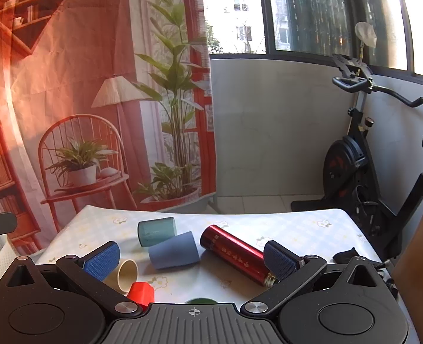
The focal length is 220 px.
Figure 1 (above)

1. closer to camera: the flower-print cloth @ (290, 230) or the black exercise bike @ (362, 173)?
the flower-print cloth
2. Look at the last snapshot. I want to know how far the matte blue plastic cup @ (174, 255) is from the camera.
That's 44.6 cm.
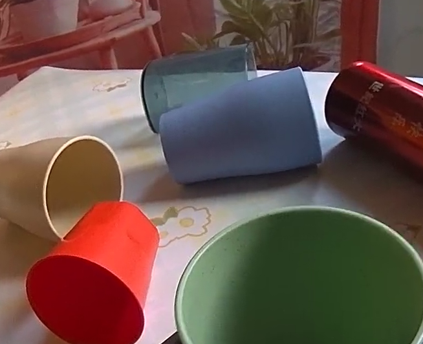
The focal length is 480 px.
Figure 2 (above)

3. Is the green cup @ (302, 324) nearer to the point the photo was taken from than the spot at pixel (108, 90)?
yes
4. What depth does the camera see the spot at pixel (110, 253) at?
Approximately 23.7 cm.
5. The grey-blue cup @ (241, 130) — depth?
The depth is 32.5 cm.
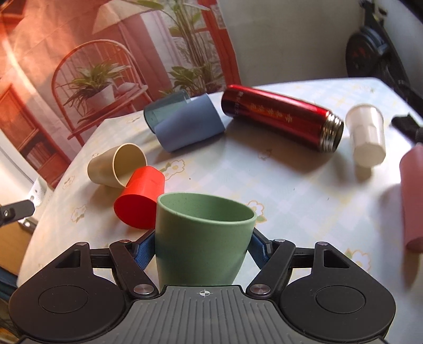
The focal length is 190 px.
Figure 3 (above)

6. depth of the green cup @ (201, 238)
Roughly 9.4 cm from the viewpoint.
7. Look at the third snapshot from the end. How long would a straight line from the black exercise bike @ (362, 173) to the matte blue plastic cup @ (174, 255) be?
107.1 cm or so.
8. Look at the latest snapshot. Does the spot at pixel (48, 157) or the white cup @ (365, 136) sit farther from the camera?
The spot at pixel (48, 157) is the farther one.
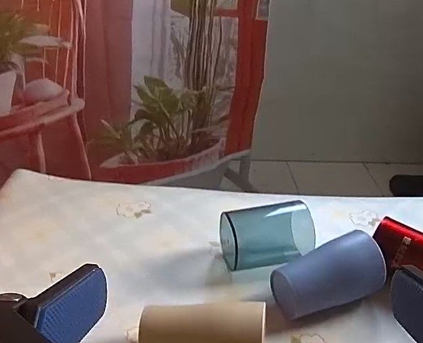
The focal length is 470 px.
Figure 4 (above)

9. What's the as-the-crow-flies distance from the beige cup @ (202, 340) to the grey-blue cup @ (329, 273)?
They're about 15.1 cm apart.
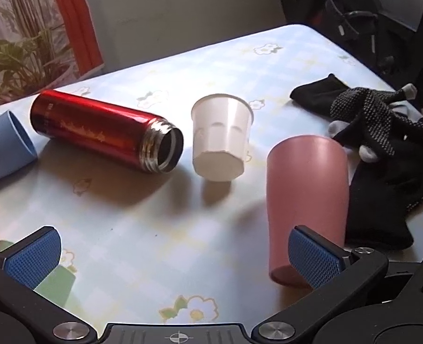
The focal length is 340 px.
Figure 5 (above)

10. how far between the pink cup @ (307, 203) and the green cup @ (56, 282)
Best guess: 22.8 cm.
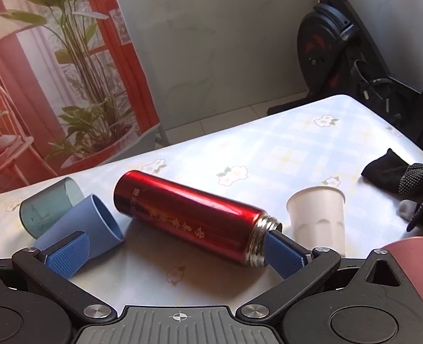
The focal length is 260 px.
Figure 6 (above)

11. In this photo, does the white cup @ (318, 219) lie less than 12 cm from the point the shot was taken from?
no
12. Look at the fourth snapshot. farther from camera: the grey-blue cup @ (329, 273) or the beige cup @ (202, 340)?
That would be the grey-blue cup.
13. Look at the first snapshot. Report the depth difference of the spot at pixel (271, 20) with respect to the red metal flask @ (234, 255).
Just about 83.0 cm.
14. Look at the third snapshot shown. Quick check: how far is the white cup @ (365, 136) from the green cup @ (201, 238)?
The distance is about 23.6 cm.
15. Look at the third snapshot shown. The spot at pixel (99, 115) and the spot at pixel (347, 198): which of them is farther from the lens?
The spot at pixel (99, 115) lies farther out.
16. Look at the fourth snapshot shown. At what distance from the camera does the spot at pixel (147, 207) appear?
I'd say 61.9 cm.
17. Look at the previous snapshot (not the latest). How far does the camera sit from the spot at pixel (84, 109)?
Close to 36.8 cm.
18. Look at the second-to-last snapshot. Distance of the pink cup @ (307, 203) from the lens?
Somewhere near 24.6 cm.
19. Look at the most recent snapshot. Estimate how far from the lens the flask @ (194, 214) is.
27.0 cm, roughly.
